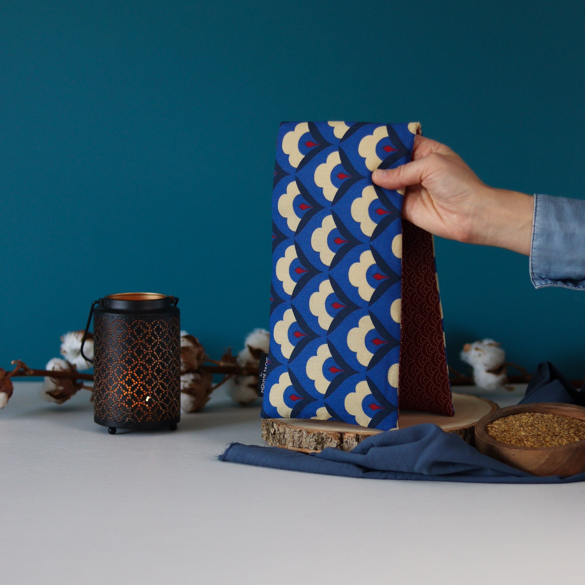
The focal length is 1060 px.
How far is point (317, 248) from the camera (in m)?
0.865
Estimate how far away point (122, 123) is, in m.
1.112
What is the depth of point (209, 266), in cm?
113.3
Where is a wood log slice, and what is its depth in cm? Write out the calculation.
Pixel: (357, 434)
Edge pixels: (262, 437), (497, 408)
Apparent size = √((497 − 262)² + (437 − 408)²) = 237 px
Actual size ≈ 19.4 cm
Depth = focal length × actual size ÷ apparent size = 1060 × 19.4 ÷ 237 = 86.8 cm
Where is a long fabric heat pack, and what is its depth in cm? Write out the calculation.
Pixel: (351, 283)
Edge pixels: (334, 121), (365, 426)
Apparent size = √((365 − 334)² + (426 − 121)²) = 307 px
Actual size ≈ 25.0 cm
Depth = focal length × actual size ÷ apparent size = 1060 × 25.0 ÷ 307 = 86.3 cm
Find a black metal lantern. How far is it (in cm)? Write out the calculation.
Pixel: (136, 360)
Edge pixels: (134, 292), (138, 428)
Apparent size = √((138 − 134)² + (428 − 292)²) = 136 px
Actual size ≈ 11.7 cm
Depth = focal length × actual size ÷ apparent size = 1060 × 11.7 ÷ 136 = 91.2 cm
